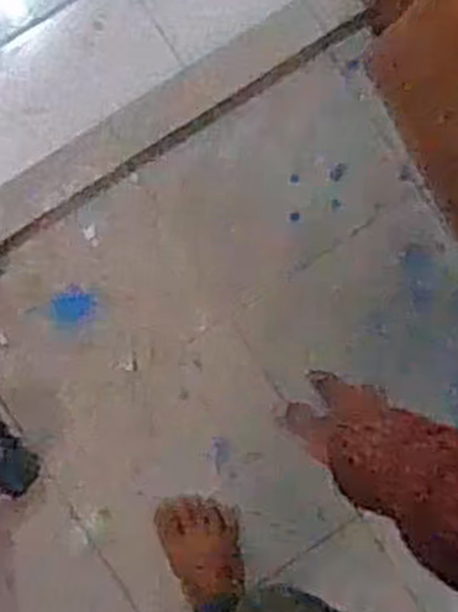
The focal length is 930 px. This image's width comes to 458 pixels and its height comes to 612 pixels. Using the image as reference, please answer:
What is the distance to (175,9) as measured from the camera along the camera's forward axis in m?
1.213

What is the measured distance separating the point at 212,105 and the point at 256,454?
0.445 m

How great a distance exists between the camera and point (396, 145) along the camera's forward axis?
1.193 m

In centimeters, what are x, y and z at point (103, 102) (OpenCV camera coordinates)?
(-16.7, -27.1, 121.3)

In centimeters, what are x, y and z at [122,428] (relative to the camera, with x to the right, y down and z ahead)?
(-13.3, 15.2, 116.0)

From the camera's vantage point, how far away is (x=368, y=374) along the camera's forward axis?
46.76 inches

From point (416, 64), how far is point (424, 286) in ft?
0.896

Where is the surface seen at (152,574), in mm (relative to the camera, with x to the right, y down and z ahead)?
(-94, 326, 1143)

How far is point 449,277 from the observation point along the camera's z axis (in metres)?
1.193

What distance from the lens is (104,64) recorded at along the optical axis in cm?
122.2

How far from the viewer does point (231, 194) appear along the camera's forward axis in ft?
3.916

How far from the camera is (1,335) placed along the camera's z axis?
1136mm

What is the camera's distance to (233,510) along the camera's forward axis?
1.159 meters

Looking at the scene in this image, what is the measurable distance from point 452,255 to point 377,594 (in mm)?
425

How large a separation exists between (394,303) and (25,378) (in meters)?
0.473

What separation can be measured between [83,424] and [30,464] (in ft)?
0.268

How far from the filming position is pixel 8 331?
113.8 centimetres

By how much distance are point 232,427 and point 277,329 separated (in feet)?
0.441
